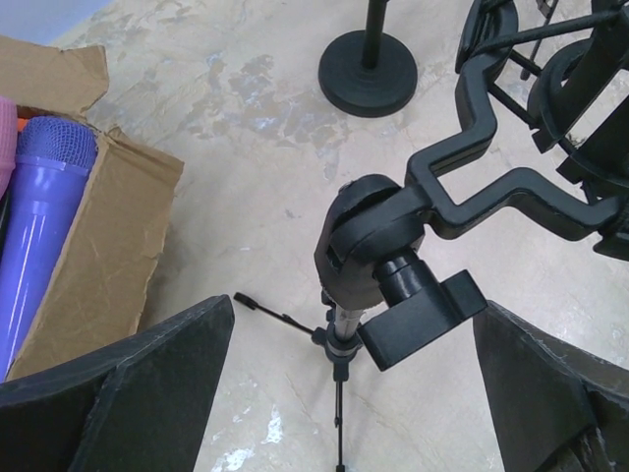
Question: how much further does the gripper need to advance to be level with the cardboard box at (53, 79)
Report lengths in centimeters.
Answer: 19.7 centimeters

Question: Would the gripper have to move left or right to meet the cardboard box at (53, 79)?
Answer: left

